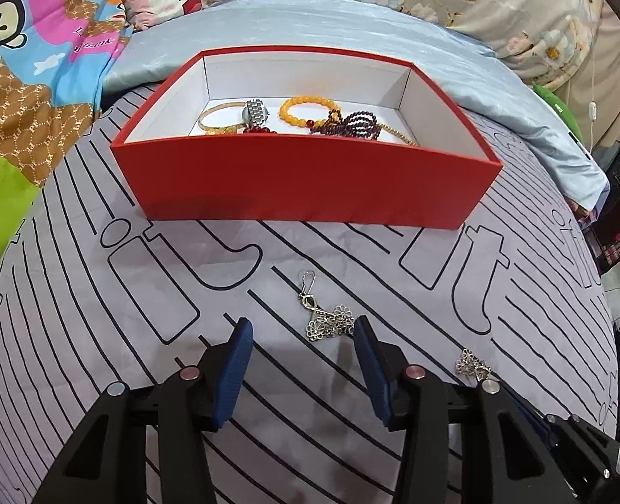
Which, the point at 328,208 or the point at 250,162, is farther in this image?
the point at 328,208

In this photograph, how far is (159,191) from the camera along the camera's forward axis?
0.441ft

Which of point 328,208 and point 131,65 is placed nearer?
point 328,208

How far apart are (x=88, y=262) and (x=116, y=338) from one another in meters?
0.06

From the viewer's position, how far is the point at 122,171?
0.12m

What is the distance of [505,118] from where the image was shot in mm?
307

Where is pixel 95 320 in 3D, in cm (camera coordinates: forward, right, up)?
(11.7, -13.1, -4.2)

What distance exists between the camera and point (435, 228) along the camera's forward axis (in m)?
0.17

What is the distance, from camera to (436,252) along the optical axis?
0.540ft

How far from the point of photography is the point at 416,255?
0.530 ft

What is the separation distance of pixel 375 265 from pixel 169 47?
1.508ft

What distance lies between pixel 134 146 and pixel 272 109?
0.17 meters

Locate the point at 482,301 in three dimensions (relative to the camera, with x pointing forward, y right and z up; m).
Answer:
(0.149, 0.117, -0.033)

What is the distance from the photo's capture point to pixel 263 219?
0.539 feet

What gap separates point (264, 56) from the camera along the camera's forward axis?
21.3 centimetres

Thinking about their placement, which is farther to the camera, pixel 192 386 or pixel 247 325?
pixel 247 325

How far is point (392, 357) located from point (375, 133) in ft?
0.66

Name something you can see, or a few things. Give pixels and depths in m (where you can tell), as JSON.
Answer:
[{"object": "yellow bead bracelet", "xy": [308, 110]}, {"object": "steel watch", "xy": [255, 112], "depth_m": 0.206}, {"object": "dark purple bead bracelet", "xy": [354, 123]}, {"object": "red box", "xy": [302, 180], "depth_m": 0.135}, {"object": "gold bangle", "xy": [216, 118]}]
